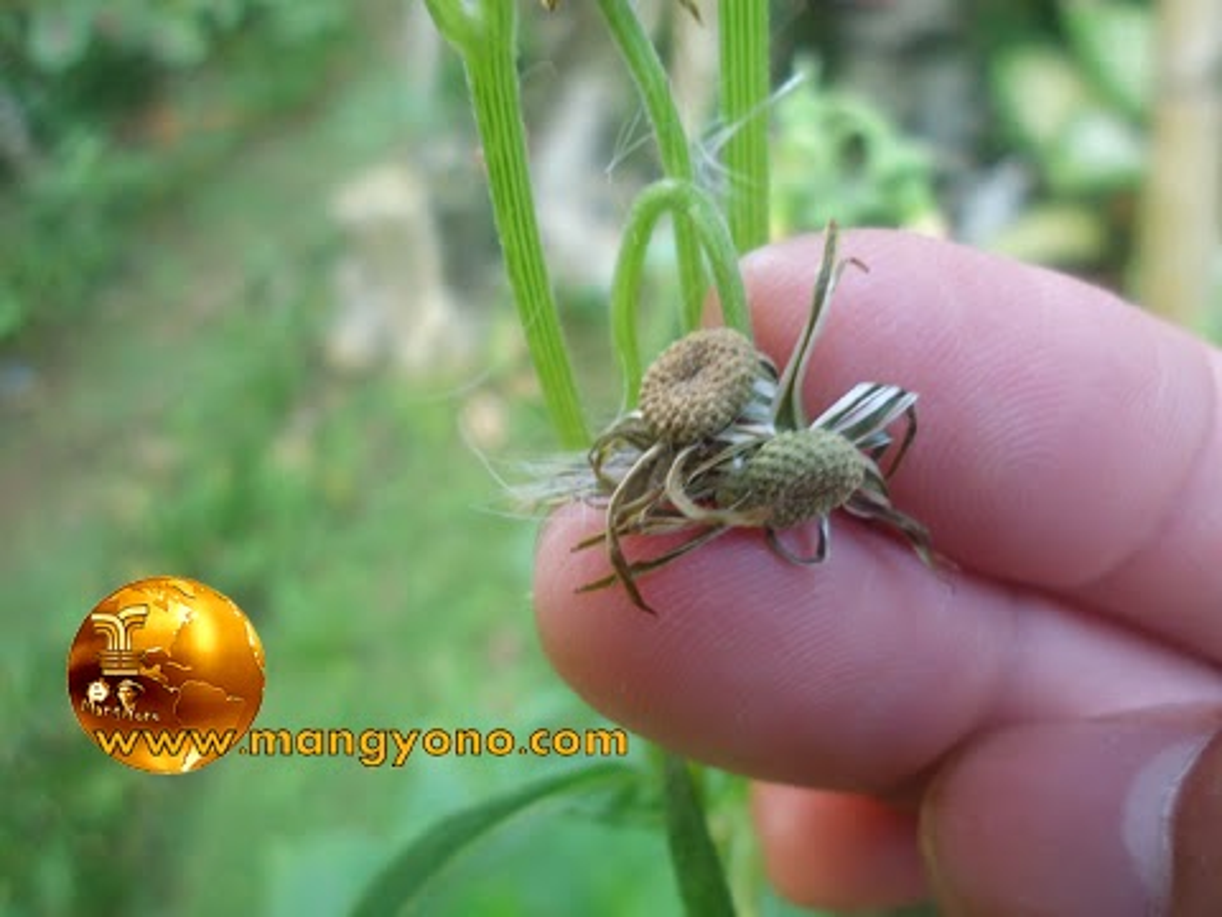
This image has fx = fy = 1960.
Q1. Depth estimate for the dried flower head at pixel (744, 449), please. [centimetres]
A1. around 11.2 cm

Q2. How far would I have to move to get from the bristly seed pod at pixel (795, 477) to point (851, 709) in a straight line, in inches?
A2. around 0.9 in

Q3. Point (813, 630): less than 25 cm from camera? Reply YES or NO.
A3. YES

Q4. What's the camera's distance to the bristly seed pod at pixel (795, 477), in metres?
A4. around 0.112 m

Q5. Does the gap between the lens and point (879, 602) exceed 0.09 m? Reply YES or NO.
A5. YES

